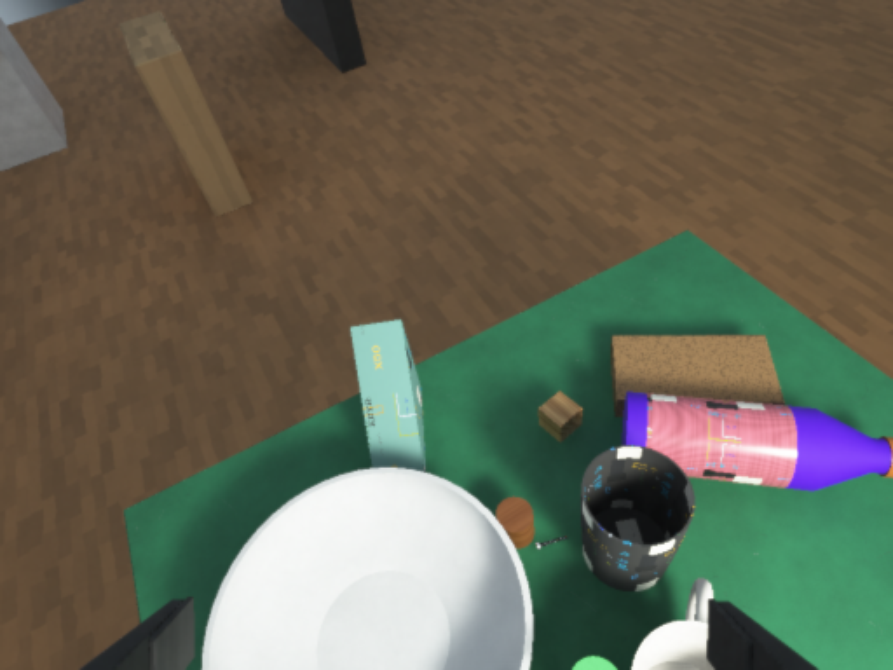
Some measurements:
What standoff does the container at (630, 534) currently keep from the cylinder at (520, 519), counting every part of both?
4 cm
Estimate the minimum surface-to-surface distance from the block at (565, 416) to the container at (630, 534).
7 cm
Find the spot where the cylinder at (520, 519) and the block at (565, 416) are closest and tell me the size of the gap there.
8 cm
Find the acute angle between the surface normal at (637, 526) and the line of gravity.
0 deg
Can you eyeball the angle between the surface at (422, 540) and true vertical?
62 deg
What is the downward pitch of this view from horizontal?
49 deg
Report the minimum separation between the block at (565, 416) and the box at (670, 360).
3 cm
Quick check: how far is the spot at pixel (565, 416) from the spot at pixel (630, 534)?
11 cm
